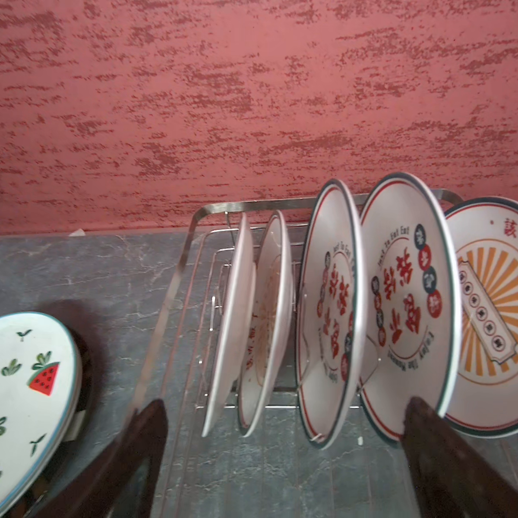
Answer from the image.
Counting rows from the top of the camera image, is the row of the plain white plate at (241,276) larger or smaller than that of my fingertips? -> smaller
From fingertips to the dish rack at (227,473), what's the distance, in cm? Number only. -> 23.8
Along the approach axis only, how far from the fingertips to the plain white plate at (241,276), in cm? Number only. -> 10.8
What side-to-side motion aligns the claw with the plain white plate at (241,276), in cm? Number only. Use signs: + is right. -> -2.8
